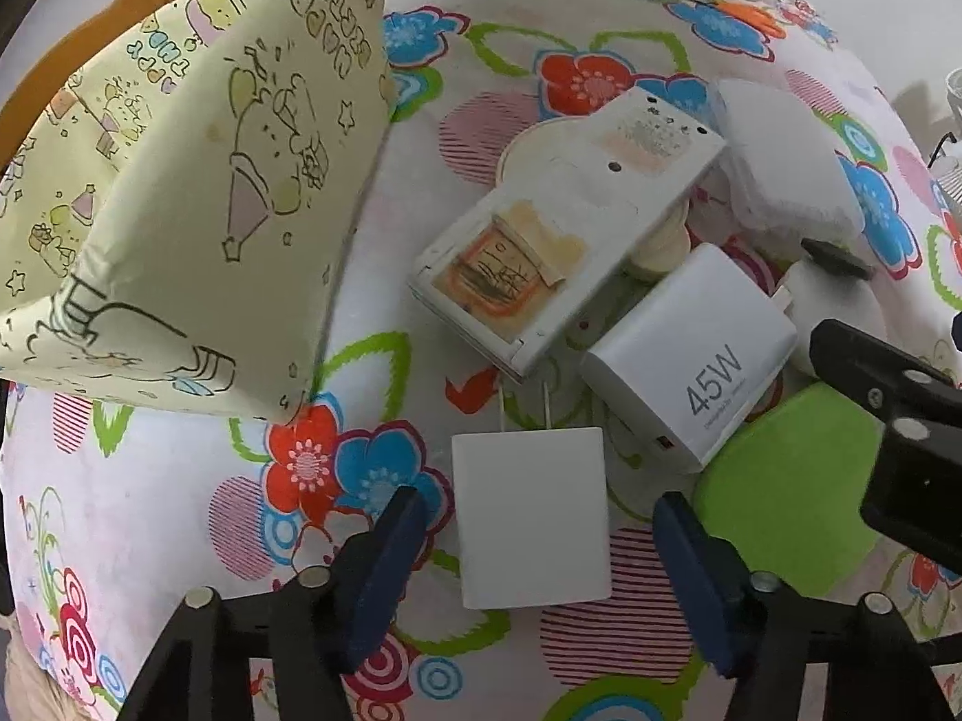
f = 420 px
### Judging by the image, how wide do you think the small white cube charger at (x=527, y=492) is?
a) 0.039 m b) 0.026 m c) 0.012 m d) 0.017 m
a

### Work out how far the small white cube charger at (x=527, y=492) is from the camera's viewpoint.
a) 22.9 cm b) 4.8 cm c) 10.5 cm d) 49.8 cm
c

